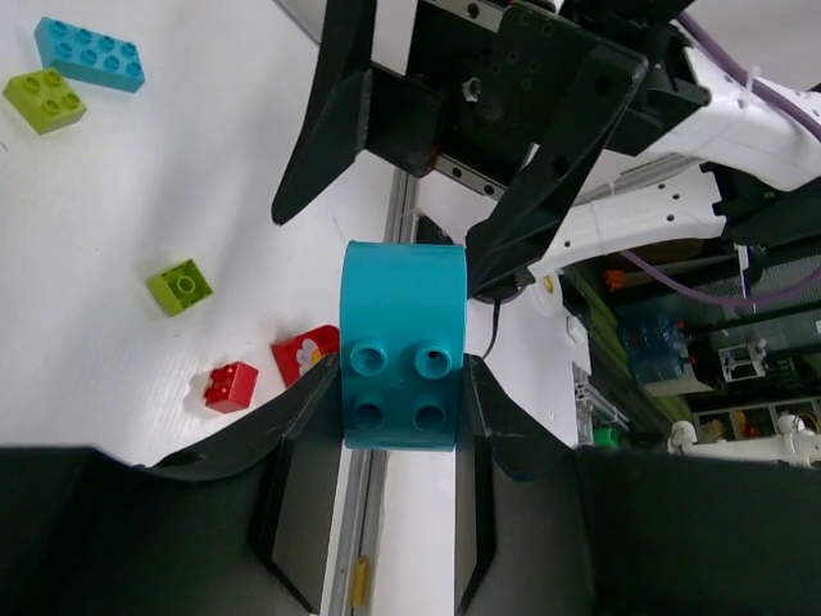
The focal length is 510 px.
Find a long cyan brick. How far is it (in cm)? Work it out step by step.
Position in the image: (90, 54)
Edges: (81, 81), (96, 32)
Apparent span = sqrt((96 - 81)**2 + (81 - 32)**2) = 51 px
Actual span ~ 3.8 cm
Distance from the camera = focal length * actual span / apparent span = 510 * 3.8 / 51 = 38.0 cm
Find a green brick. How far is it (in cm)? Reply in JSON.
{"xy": [45, 100], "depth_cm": 32.7}
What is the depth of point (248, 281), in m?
0.443
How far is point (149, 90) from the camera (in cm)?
41.4
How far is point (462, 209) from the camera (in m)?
0.801
